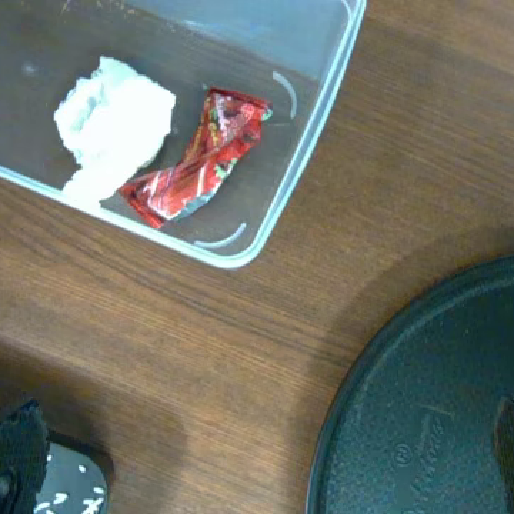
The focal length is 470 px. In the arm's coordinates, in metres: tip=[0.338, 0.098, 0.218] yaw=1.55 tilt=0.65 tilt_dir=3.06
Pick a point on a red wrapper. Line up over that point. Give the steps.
Red wrapper: pixel (166, 193)
Where the gripper would land: (256, 372)
Offset right in the picture ≈ -0.060 m
Offset up in the picture ≈ 0.113 m
Picture right, in the arm's axes = (cos(yaw), sin(yaw)) = (cos(1.55), sin(1.55)) = (0.021, 1.000)
Picture up, in the arm's axes = (-sin(yaw), cos(yaw)) = (-1.000, 0.021)
Move = offset right * picture right + offset up * picture up = -0.060 * (0.021, 1.000) + 0.113 * (-1.000, 0.021) = (-0.114, -0.058) m
New position = tip + move = (0.338, 0.098) + (-0.114, -0.058) = (0.224, 0.040) m
Length of the move = sqrt((-0.114)^2 + (-0.058)^2) = 0.128 m
Lined up before moving (within 0.02 m)? 0.128 >= 0.02, so no
